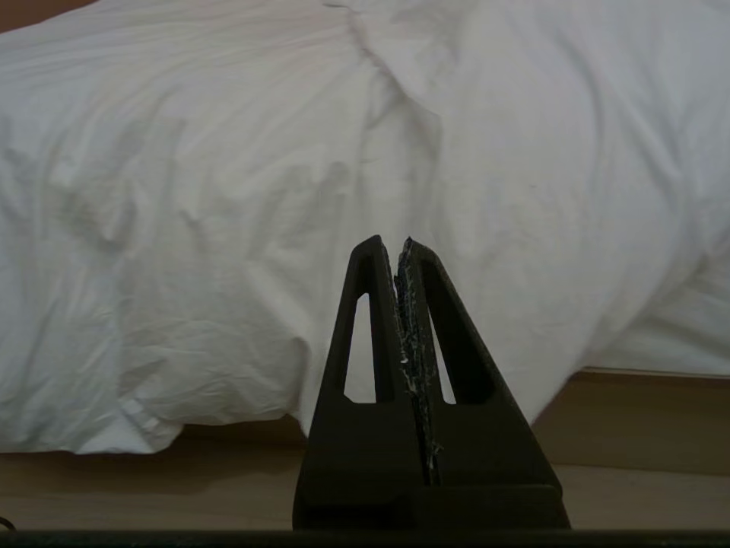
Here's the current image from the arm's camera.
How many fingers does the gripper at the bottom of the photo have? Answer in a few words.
Two fingers
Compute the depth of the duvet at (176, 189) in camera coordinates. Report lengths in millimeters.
454 mm
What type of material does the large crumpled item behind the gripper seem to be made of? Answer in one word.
Fabric
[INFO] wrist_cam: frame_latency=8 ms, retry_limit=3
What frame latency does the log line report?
8 ms
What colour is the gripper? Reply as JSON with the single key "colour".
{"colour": "black"}
